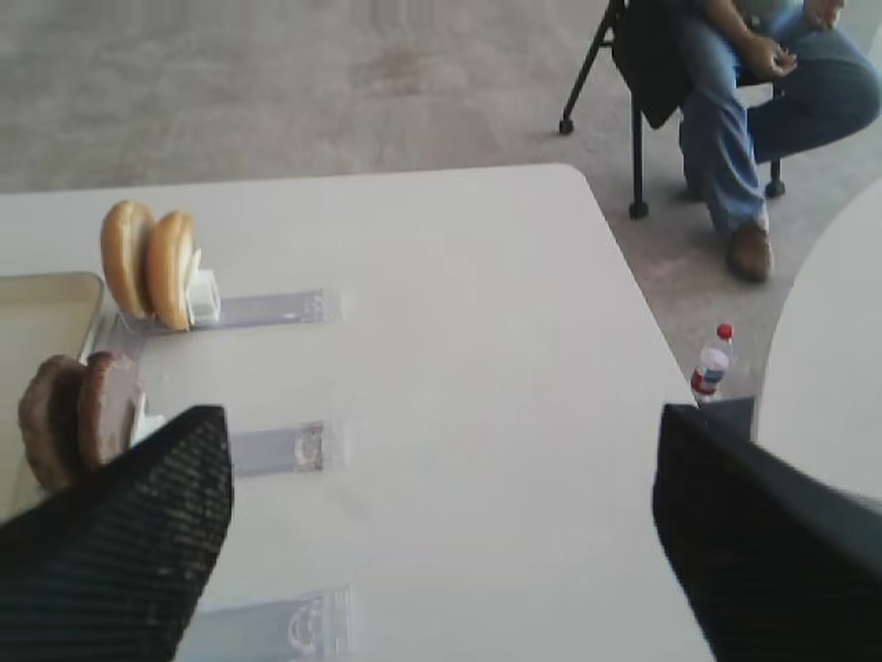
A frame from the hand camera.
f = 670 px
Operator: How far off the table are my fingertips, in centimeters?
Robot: 31.2cm.
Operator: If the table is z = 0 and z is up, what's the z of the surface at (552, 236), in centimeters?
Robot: 0.0cm.
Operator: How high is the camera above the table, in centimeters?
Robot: 41.4cm.
